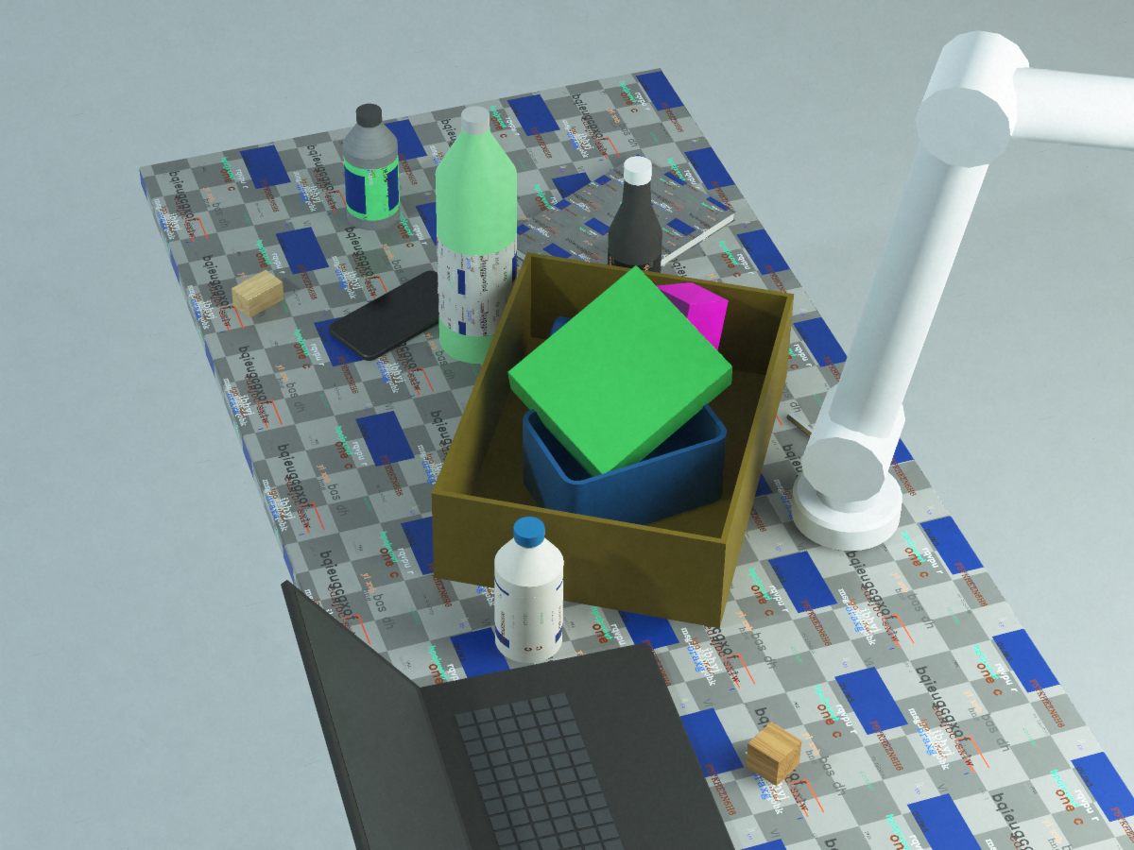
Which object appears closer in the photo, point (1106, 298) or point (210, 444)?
point (210, 444)

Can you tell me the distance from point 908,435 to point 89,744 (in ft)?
4.32

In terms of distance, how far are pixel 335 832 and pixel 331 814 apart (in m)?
0.03

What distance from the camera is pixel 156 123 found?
4.66 m

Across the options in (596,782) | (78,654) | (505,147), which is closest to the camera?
(596,782)

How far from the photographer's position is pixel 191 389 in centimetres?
414.3

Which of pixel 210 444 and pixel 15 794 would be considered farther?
pixel 210 444

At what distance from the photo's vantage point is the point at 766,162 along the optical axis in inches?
180.87

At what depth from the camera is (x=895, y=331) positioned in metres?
2.64

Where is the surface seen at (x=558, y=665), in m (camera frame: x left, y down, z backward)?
(0.008, 0.239, -2.679)

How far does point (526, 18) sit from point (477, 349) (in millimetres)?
2001

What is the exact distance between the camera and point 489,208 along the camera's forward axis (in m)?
2.89

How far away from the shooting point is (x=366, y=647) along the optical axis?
2588mm

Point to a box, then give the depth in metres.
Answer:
(621,376), 2.810 metres

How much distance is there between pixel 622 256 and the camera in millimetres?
2983

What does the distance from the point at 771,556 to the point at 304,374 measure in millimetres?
580

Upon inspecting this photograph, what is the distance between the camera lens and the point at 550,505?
2824 millimetres

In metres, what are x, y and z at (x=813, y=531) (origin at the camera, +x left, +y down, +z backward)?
(-0.257, 0.111, -2.817)
